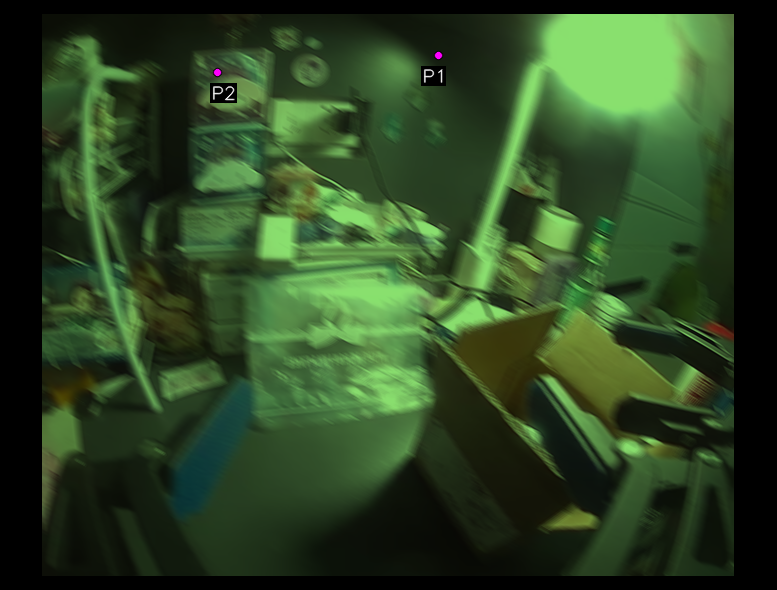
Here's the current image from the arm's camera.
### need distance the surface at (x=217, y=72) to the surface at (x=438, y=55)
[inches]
15 inches

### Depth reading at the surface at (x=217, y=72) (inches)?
10 inches

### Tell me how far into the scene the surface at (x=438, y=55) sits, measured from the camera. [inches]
18 inches

